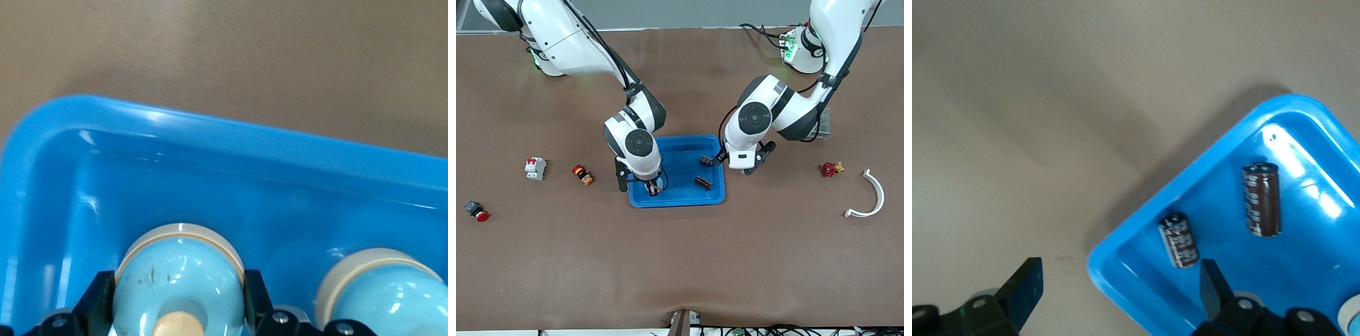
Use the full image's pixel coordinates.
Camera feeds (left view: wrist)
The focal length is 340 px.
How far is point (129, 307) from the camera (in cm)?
12.9
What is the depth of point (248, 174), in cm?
16.8
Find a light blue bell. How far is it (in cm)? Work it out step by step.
Pixel: (178, 286)
Edge pixels: (114, 296), (244, 296)
Apparent span = 244 - 114 = 130 px
True span ≈ 5.3 cm
Depth = focal length × true span / apparent span = 340 × 5.3 / 130 = 13.9 cm
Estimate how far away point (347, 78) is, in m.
0.168
